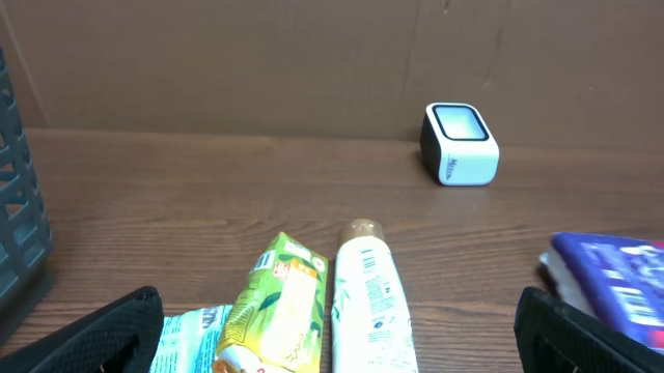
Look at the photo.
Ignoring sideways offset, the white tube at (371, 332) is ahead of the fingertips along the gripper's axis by 9.7cm.
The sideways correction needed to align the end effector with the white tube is 2.8cm to the right.
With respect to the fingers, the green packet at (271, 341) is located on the left.
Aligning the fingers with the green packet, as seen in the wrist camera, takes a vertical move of 11.7cm down.
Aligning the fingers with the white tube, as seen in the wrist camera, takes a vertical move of 12.4cm down.
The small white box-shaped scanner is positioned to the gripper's right.
